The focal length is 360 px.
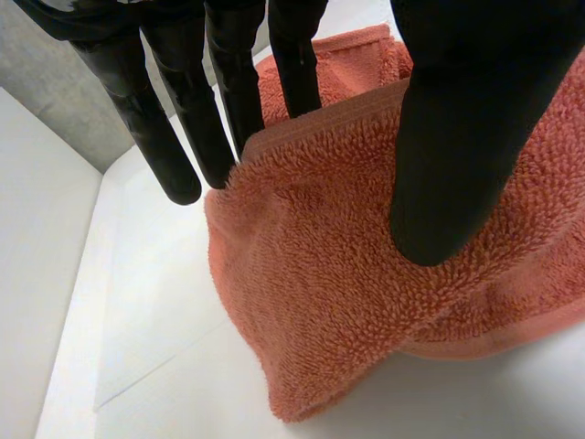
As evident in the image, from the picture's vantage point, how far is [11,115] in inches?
21.82

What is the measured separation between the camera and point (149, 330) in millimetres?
293

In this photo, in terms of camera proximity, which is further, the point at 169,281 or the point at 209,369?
the point at 169,281

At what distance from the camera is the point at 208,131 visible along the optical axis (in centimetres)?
13.3

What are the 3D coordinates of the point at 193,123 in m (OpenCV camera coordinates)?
(-0.037, -0.036, 0.131)

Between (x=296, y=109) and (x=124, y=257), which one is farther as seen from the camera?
(x=124, y=257)

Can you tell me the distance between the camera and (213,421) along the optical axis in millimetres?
207

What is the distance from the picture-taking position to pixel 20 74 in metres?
0.58

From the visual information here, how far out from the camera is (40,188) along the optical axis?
1.653 ft

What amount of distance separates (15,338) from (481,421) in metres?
0.39

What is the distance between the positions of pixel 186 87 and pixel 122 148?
2.119 feet

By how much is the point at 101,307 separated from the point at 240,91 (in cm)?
31.5

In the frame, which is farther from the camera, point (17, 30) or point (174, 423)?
point (17, 30)

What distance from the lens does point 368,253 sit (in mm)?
124

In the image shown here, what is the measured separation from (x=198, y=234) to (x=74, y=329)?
0.17 meters

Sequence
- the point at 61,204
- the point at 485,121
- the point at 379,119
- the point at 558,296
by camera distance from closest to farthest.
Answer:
1. the point at 485,121
2. the point at 379,119
3. the point at 558,296
4. the point at 61,204

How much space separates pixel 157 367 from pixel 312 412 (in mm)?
140

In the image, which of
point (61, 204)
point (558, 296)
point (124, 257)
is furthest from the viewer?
point (61, 204)

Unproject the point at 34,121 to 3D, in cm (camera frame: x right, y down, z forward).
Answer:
(-43.7, -17.1, 59.9)

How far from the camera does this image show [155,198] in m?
0.46

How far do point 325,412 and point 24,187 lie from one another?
1.658 feet

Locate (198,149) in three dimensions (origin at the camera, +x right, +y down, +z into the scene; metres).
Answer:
(-0.036, -0.028, 0.136)

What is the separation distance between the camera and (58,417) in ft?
0.95
